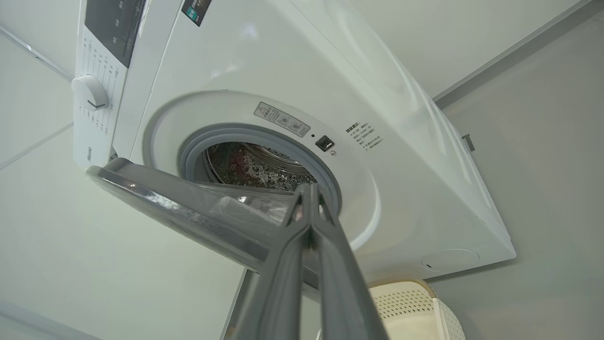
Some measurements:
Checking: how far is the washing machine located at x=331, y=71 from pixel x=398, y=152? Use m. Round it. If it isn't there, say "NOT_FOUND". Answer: 0.12
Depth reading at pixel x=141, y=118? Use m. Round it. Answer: 0.34
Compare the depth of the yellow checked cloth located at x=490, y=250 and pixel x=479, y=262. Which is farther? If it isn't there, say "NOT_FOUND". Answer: NOT_FOUND
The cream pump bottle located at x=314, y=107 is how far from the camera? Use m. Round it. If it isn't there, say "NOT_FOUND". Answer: NOT_FOUND
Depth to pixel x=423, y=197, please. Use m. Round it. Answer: 0.32
